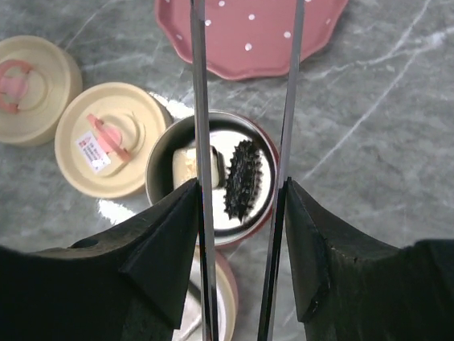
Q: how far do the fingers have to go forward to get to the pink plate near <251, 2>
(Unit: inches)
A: Roughly 9.5 inches.
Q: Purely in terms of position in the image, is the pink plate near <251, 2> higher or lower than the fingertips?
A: Higher.
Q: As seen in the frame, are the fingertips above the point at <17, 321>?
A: Yes.
